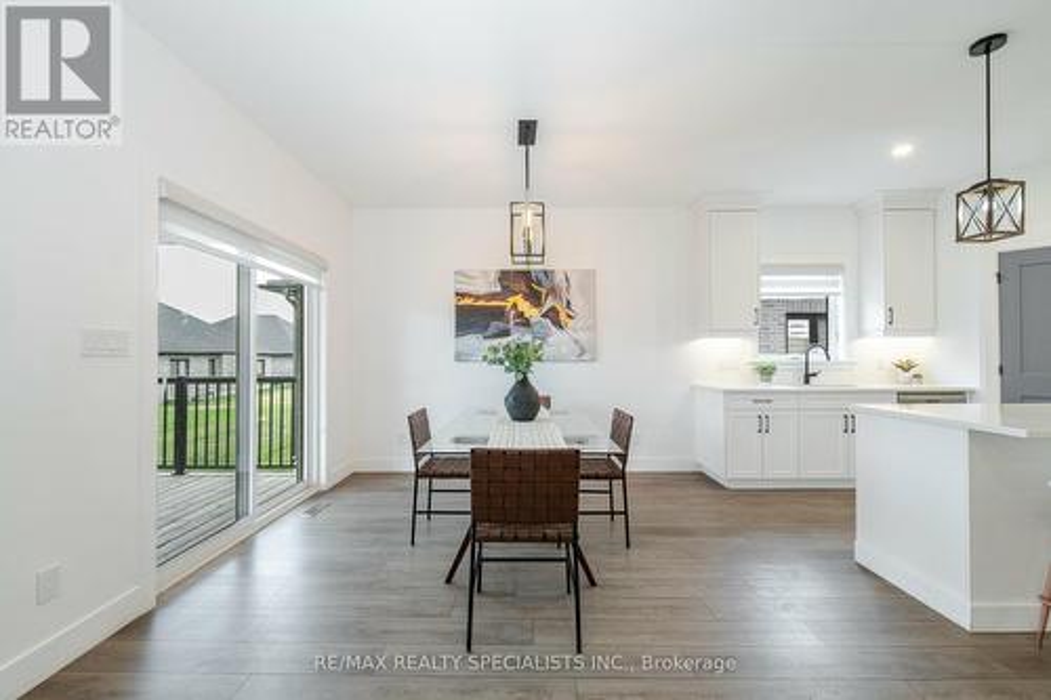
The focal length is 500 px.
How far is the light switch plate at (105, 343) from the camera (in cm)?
221.3
